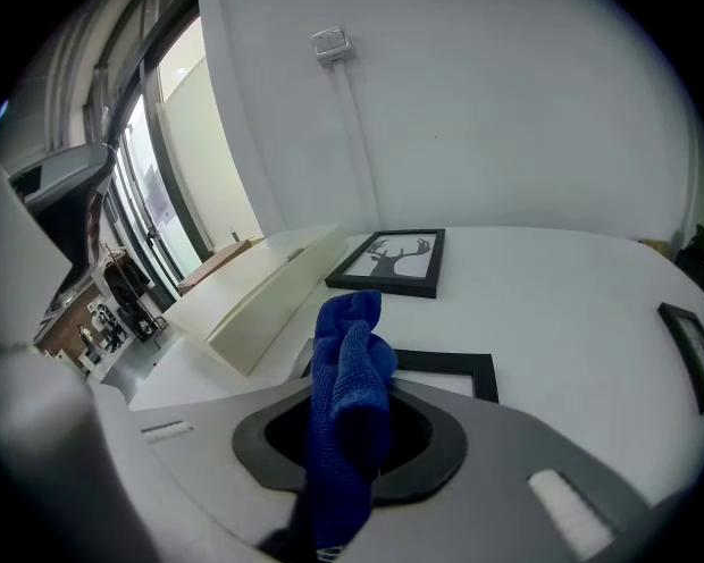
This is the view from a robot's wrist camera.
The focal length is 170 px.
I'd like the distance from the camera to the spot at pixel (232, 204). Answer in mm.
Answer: 869
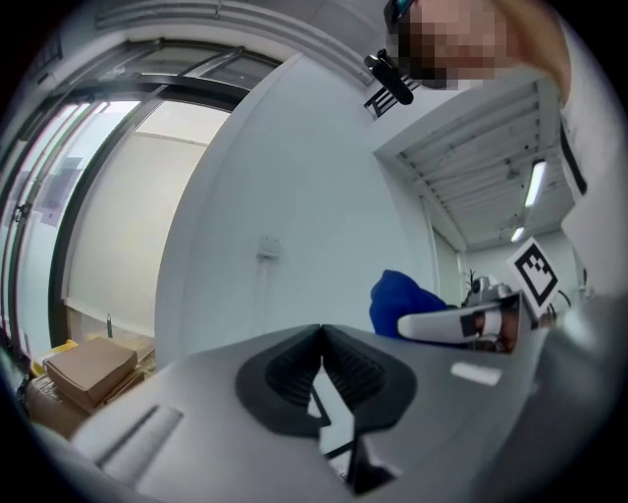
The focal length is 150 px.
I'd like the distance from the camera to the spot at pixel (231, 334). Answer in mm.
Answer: 436
